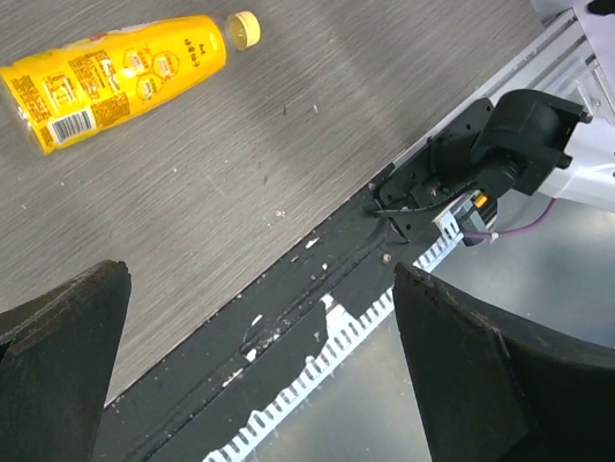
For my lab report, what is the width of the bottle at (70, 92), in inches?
2.5 inches

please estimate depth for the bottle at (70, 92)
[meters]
0.319 meters

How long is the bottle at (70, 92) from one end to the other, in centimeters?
21.7 centimeters

